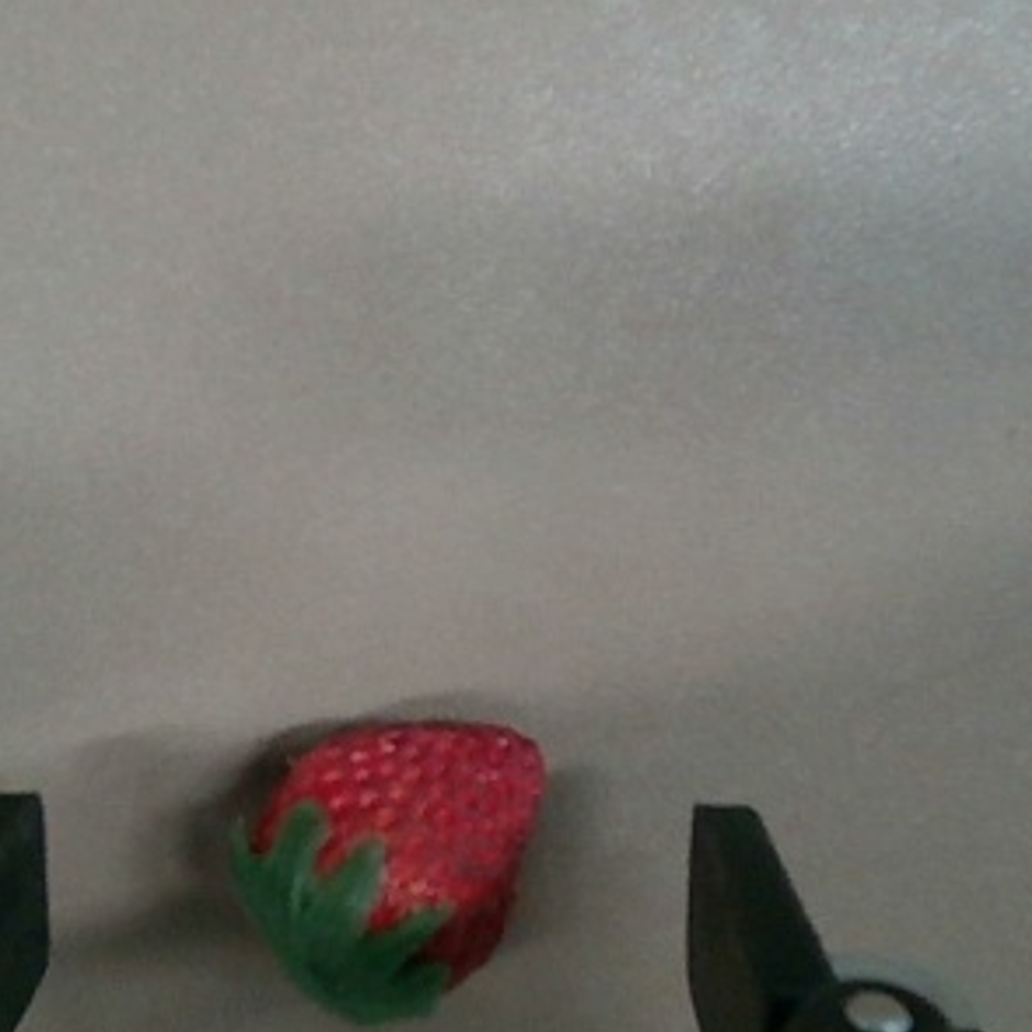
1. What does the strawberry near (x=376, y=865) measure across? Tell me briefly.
The real-world width of the strawberry near (x=376, y=865) is close to 32 mm.
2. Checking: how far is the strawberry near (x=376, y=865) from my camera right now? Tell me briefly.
Looking through the camera, the strawberry near (x=376, y=865) is about 148 mm away.
